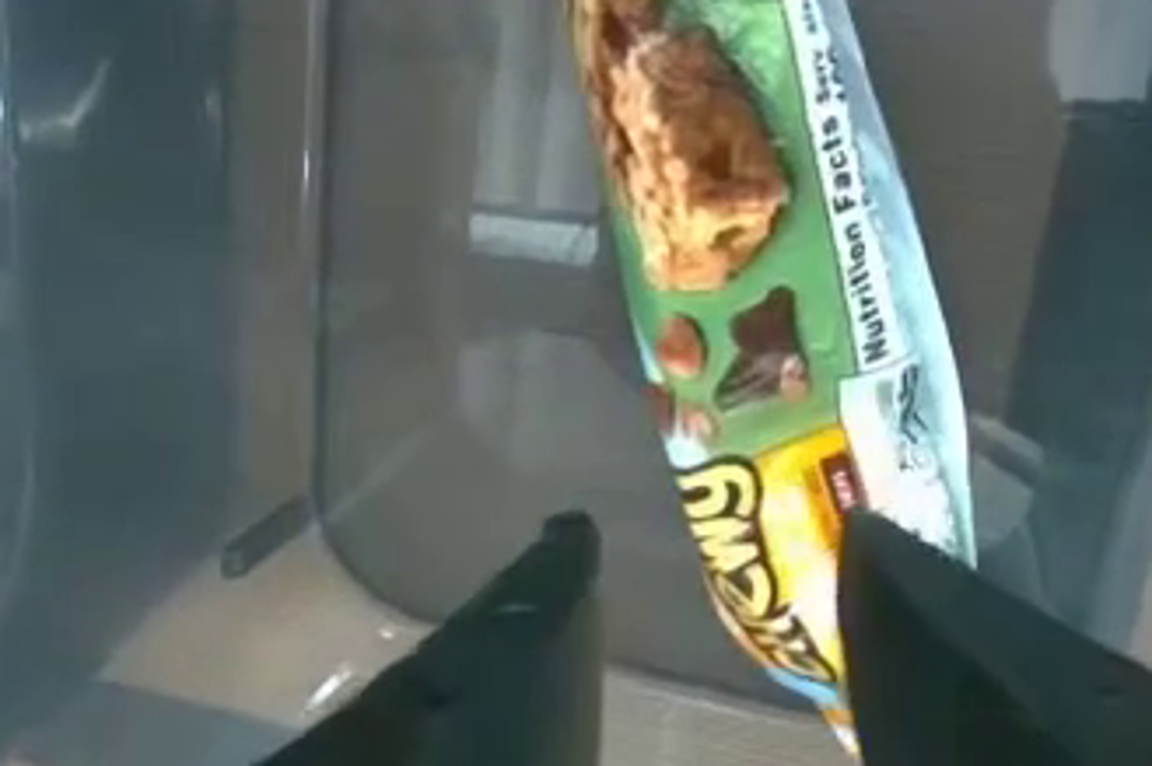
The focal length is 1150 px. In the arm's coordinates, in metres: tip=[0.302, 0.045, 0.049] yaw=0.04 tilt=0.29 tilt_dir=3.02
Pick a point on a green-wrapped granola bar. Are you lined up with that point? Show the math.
Green-wrapped granola bar: at (726, 215)
Where the gripper would land: (795, 456)
Error right in the picture ≈ -0.009 m
Error up in the picture ≈ 0.029 m
Picture right, in the arm's axes = (cos(yaw), sin(yaw)) = (cos(0.04), sin(0.04)) = (0.999, 0.040)
Picture up, in the arm's axes = (-sin(yaw), cos(yaw)) = (-0.040, 0.999)
Move = error right × picture right + error up × picture up = -0.009 × (0.999, 0.040) + 0.029 × (-0.040, 0.999) = (-0.010, 0.029) m
New position = tip + move = (0.302, 0.045) + (-0.010, 0.029) = (0.292, 0.074) m
Length of the move = √((-0.010)² + 0.029²) = 0.031 m
Lined up (within 0.02 m)? 0.031 ≥ 0.02, so no
